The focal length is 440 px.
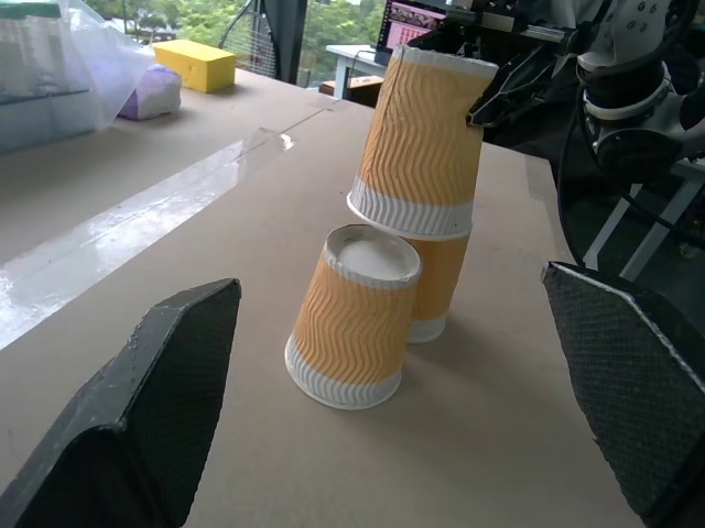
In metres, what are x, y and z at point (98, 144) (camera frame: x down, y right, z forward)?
(-0.131, -0.270, 0.459)

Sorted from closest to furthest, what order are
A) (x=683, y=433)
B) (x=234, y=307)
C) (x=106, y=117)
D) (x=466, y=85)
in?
(x=683, y=433) < (x=234, y=307) < (x=466, y=85) < (x=106, y=117)

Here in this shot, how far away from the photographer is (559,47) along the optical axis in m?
0.222

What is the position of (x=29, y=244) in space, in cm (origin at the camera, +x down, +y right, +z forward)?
(-1.6, -22.5, 30.0)

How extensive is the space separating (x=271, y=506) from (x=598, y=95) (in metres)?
0.385

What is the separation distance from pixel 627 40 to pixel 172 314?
36.9cm

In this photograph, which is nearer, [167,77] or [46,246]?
[46,246]

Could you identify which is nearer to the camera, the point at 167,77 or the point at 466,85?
the point at 466,85

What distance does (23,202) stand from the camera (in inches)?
13.46

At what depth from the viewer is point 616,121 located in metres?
0.371

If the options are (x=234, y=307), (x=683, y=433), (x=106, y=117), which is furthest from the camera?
(x=106, y=117)

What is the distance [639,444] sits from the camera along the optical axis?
6.8cm

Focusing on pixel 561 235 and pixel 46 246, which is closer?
pixel 46 246

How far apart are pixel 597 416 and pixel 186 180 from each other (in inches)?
16.64

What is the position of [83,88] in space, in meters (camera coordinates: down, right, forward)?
(-0.187, -0.281, 0.450)

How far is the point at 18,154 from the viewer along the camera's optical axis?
407 millimetres

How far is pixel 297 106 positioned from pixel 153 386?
0.714 meters

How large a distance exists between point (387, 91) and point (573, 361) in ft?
0.555

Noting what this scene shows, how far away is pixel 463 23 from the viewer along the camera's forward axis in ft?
0.781

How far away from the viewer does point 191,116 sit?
1.907 feet

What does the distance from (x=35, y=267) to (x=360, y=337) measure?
0.733 ft

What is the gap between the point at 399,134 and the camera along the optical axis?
0.705 ft

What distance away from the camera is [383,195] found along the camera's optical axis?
0.754ft
